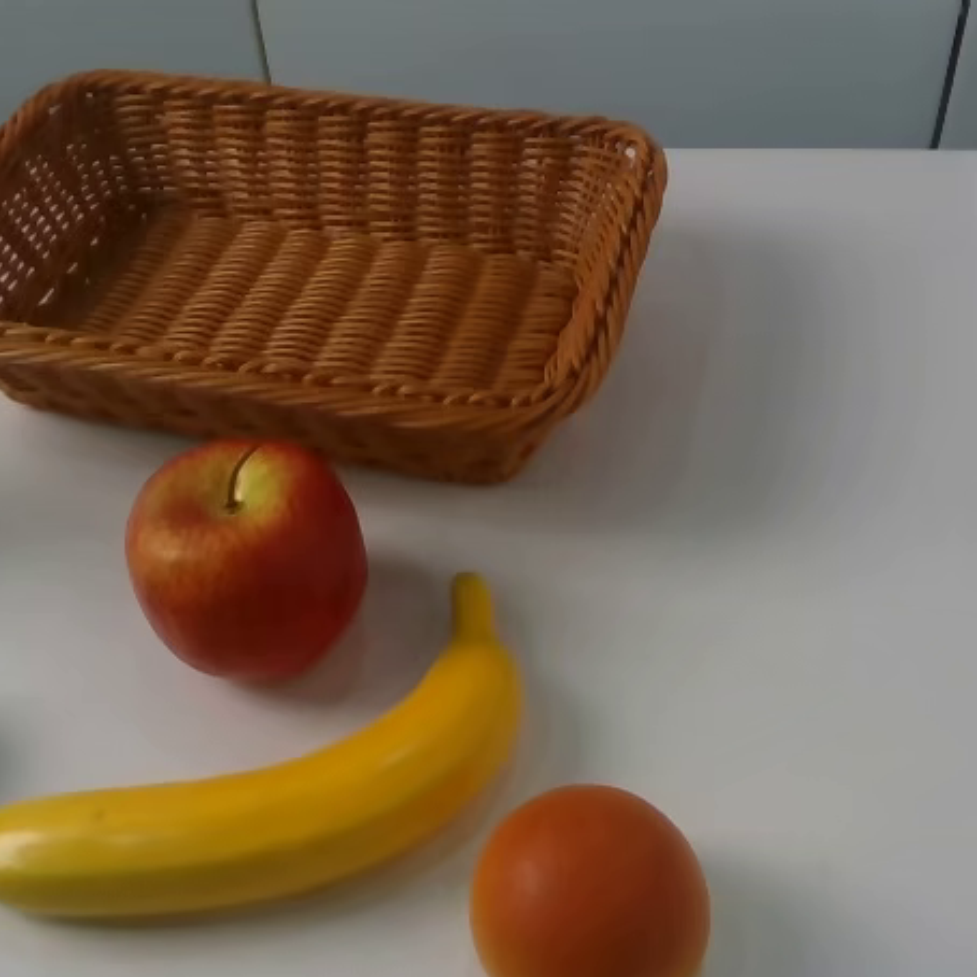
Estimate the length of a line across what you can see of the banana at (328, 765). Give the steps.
Real size ≈ 16.2 cm
Endpoints: (38, 912), (518, 670)
Size in pixels = √((518 - 38)² + (912 - 670)²) = 538 px
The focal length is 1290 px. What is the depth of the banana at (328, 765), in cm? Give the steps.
Distance = focal length · real size / size in pixels = 1290 · 16.2 / 538 = 38.8 cm
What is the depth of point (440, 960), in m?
0.378
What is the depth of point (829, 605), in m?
0.453
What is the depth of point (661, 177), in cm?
52.7
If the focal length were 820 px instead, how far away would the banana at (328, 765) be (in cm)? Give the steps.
Distance = focal length · real size / size in pixels = 820 · 16.2 / 538 = 24.7 cm
